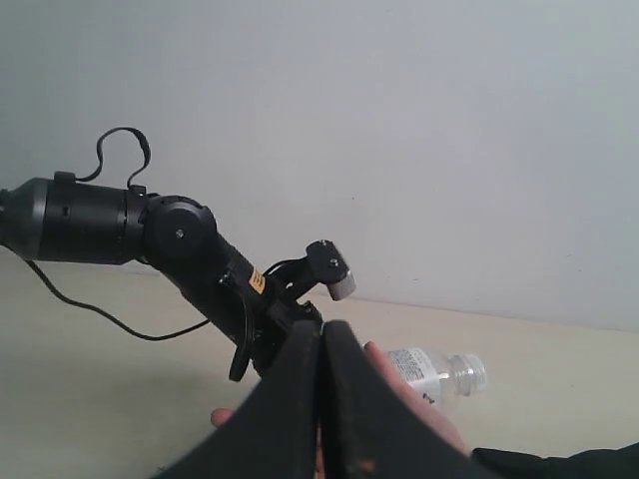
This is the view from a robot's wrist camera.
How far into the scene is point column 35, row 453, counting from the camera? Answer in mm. 450 mm.
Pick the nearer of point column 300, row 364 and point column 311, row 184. Point column 300, row 364.
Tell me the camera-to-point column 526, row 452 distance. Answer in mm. 434 mm.
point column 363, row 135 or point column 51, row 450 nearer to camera Point column 51, row 450.
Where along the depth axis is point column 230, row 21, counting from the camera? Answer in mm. 665 mm.
